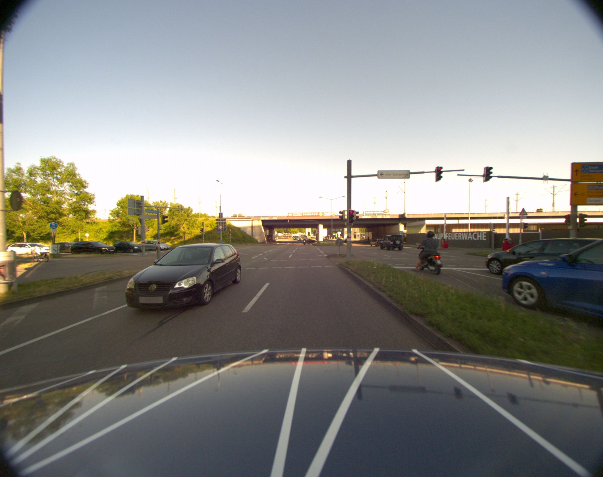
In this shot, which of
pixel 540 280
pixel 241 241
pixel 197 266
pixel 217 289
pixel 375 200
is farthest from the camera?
pixel 375 200

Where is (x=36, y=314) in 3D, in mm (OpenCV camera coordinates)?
(-6417, 1839, 5286)

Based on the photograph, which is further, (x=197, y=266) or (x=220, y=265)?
(x=197, y=266)

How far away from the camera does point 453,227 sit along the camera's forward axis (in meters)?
43.0

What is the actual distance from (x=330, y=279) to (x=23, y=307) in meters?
8.83

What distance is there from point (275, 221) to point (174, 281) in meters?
53.9

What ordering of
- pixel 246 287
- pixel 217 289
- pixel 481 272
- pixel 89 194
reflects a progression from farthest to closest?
pixel 89 194 → pixel 481 272 → pixel 246 287 → pixel 217 289

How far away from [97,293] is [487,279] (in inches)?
543

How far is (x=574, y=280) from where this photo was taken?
3.39 metres

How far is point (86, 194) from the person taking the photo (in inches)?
889

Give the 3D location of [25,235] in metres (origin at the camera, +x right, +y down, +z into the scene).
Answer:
(-59.32, -0.60, 47.08)

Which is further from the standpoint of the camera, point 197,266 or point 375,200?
point 375,200

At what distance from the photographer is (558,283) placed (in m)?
3.59

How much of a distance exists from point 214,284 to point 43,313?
414 centimetres

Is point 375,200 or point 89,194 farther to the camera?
point 375,200

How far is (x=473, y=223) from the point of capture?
4250cm

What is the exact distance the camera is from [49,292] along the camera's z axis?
6852 mm

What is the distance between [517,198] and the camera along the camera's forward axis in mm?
65727

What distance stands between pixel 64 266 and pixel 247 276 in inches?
508

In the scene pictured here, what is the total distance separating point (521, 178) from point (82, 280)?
928 inches

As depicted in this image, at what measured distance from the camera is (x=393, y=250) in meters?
25.8

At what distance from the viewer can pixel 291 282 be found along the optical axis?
323 inches

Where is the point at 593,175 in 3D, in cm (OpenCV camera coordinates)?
(1763, -378, 1277)
